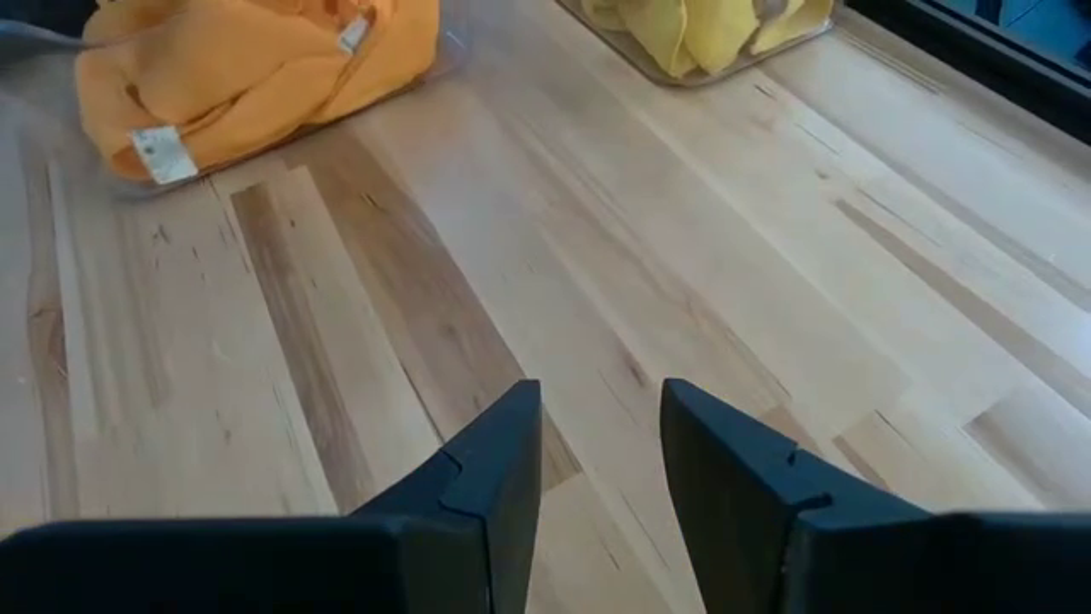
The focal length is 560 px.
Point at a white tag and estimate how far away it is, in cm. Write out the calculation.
Pixel: (157, 142)
Endpoints: (144, 163), (182, 143)
Apparent span = sqrt((182 - 144)^2 + (163 - 143)^2) = 43 px
Physical span: about 2.2 cm
Depth = focal length * physical span / apparent span = 560 * 2.2 / 43 = 28.7 cm
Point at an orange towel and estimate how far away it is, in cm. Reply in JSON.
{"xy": [225, 69], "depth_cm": 28.7}
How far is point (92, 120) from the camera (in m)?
0.29
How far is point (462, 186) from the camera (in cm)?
30.0
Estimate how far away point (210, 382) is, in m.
0.24
